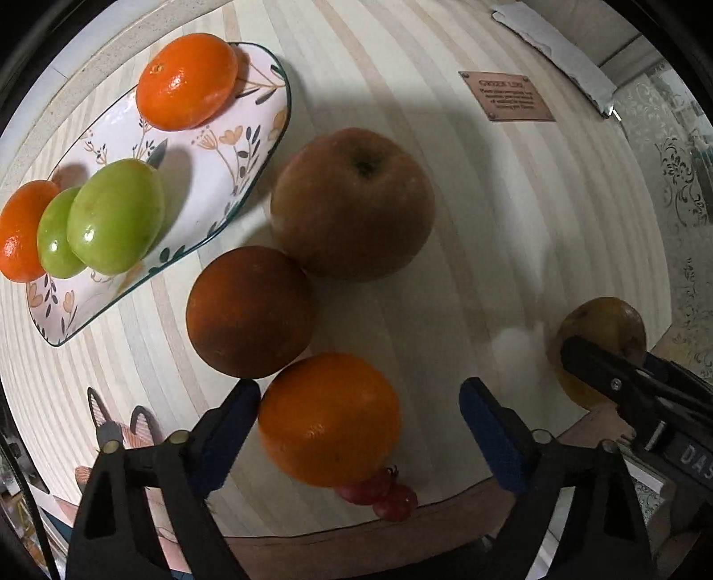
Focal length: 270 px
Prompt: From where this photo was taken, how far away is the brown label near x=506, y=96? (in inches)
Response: I'd estimate 5.3 inches.

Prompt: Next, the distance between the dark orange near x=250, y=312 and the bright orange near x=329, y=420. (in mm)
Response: Approximately 47 millimetres.

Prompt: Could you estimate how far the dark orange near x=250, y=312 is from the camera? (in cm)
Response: 8.9 centimetres.

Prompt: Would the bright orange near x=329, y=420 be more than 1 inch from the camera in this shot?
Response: Yes

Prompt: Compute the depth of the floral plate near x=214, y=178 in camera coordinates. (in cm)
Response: Its depth is about 12.1 centimetres.

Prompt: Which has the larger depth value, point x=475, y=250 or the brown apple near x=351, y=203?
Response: Point x=475, y=250, by depth.

